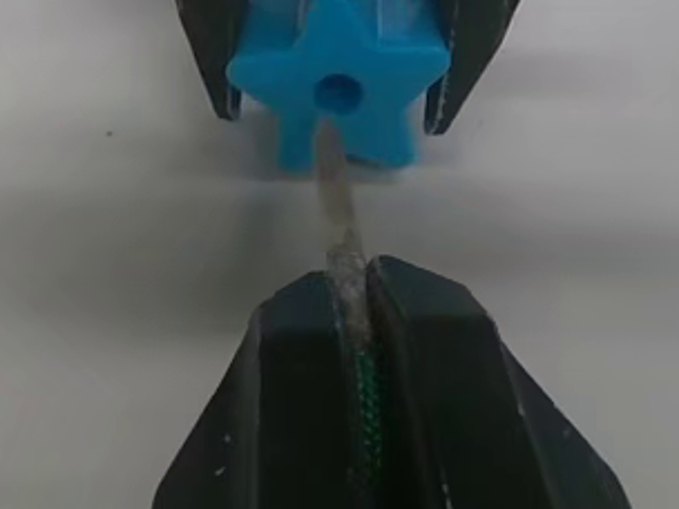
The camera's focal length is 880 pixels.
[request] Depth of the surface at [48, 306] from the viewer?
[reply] about 12.5 centimeters
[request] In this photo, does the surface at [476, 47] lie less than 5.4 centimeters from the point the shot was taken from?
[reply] no
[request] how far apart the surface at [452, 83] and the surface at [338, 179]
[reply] about 2.3 centimeters
